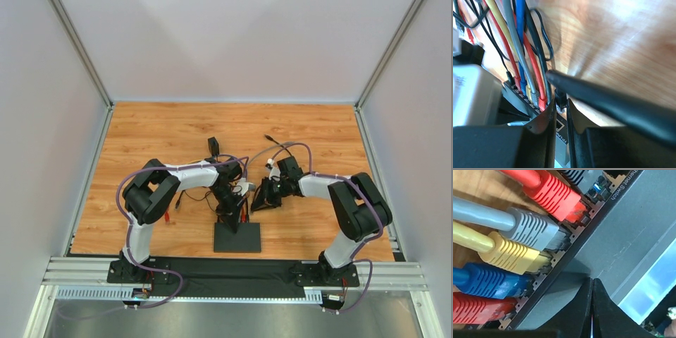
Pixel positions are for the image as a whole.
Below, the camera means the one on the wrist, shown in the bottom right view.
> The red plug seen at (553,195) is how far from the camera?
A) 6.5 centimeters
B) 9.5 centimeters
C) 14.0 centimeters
B
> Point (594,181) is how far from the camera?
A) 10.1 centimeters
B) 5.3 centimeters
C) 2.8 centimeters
A
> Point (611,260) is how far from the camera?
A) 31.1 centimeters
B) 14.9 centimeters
B
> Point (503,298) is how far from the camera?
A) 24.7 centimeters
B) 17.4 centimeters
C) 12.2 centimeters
C
